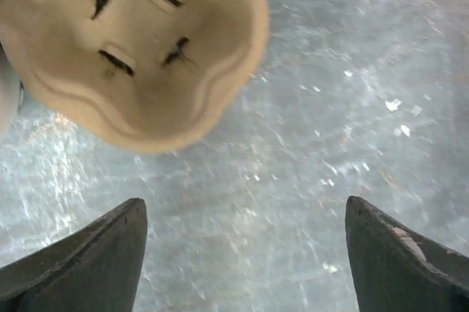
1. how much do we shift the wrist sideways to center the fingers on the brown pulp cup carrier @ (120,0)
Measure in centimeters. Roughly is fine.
left 6
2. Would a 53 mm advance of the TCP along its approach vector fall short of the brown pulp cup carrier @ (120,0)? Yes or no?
Yes
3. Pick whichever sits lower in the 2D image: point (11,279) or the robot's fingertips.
Point (11,279)
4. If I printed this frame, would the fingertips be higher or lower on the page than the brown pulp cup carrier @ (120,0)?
Lower
